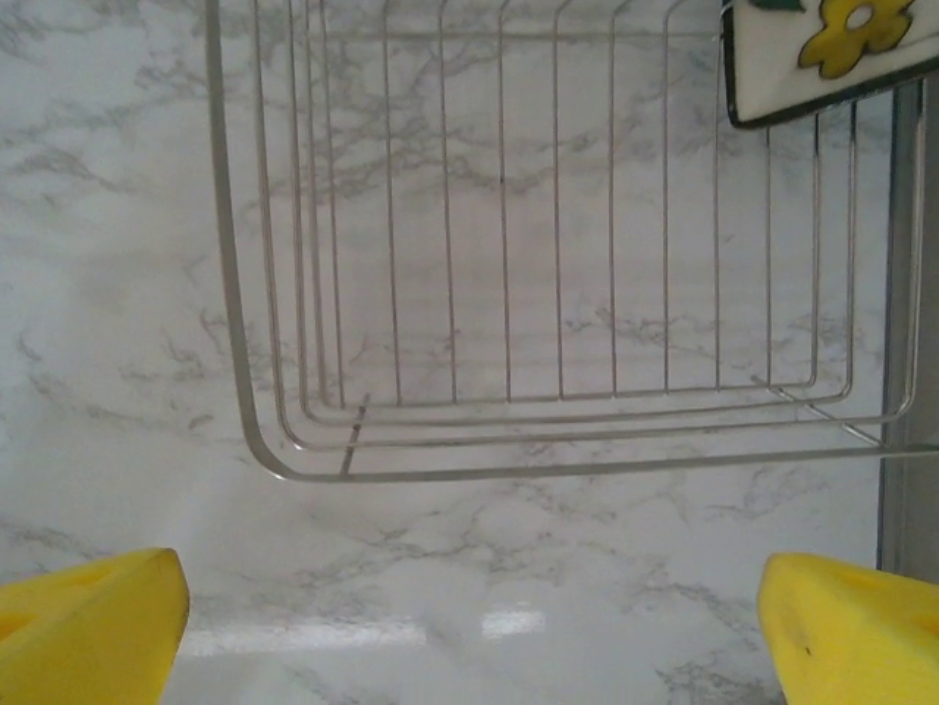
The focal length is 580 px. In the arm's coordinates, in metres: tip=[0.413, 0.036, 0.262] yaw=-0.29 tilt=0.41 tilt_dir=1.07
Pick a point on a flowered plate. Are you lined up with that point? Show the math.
Flowered plate: at (800, 58)
Going straight down, the gripper lands at: (436, 407)
Gap right in the image: about 0.176 m
Gap up in the image: about 0.176 m
Image right, in the arm's axes = (cos(yaw), sin(yaw)) = (cos(-0.29), sin(-0.29)) = (0.958, -0.286)
Image up, in the arm's axes = (-sin(yaw), cos(yaw)) = (0.286, 0.958)
Move = gap right * image right + gap up * image up = 0.176 * (0.958, -0.286) + 0.176 * (0.286, 0.958) = (0.219, 0.118) m
Goal = tip + move = (0.413, 0.036) + (0.219, 0.118) = (0.632, 0.154) m
Distance to move = sqrt(0.219^2 + 0.118^2) = 0.249 m
Lined up (within 0.02 m)? 0.249 >= 0.02, so no
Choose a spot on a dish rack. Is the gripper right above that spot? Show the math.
Dish rack: at (514, 257)
Going straight down, the gripper lands at: (436, 407)
Gap right in the image: about 0.046 m
Gap up in the image: about 0.087 m
Image right, in the arm's axes = (cos(yaw), sin(yaw)) = (cos(-0.29), sin(-0.29)) = (0.958, -0.286)
Image up, in the arm's axes = (-sin(yaw), cos(yaw)) = (0.286, 0.958)
Move = gap right * image right + gap up * image up = 0.046 * (0.958, -0.286) + 0.087 * (0.286, 0.958) = (0.069, 0.070) m
Goal = tip + move = (0.413, 0.036) + (0.069, 0.070) = (0.482, 0.106) m
Distance to move = sqrt(0.069^2 + 0.070^2) = 0.098 m
Lined up (within 0.02 m)? 0.098 >= 0.02, so no
